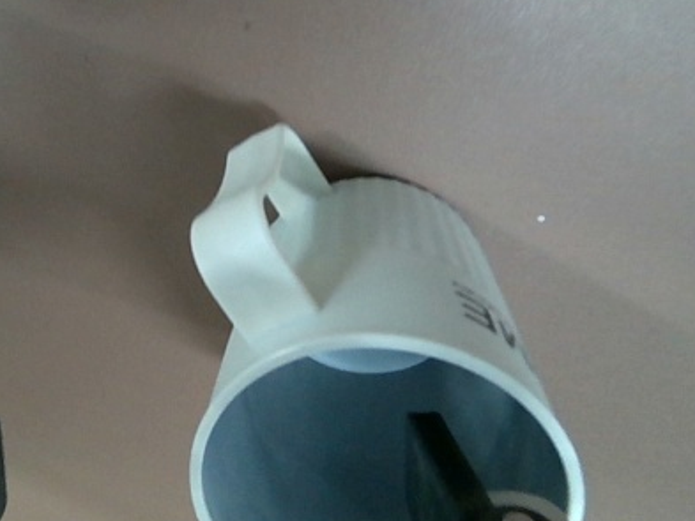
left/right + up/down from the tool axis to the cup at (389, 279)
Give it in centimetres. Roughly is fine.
To point right at the cup at (389, 279), I need to shift 4 centimetres to the right and 4 centimetres up.
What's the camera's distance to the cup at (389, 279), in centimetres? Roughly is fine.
Along the camera's viewing axis, the cup at (389, 279) is 15 centimetres out.
